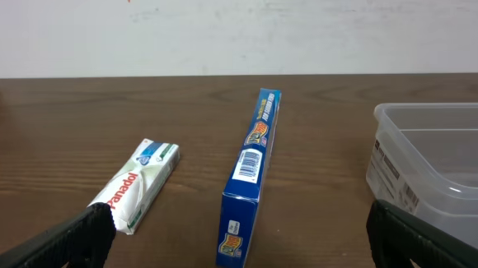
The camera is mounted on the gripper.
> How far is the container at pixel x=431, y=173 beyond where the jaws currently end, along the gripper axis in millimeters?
About 96 mm, forward only.
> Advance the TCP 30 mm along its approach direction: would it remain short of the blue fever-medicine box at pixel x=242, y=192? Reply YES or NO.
YES
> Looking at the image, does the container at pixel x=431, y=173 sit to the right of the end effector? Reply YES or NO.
YES
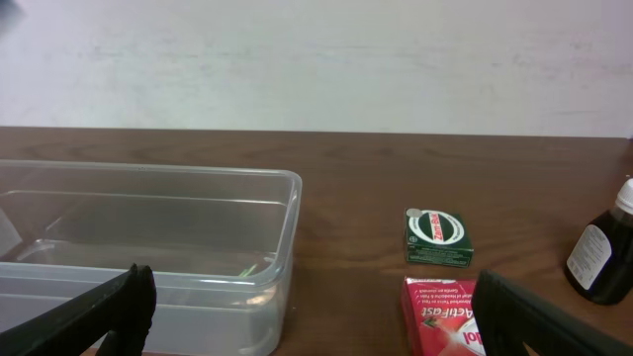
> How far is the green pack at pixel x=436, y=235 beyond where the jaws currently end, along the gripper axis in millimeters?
About 197 mm, forward only.
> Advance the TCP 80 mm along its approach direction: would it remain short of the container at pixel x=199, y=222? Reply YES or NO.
YES
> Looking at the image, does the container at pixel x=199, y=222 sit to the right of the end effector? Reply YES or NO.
NO
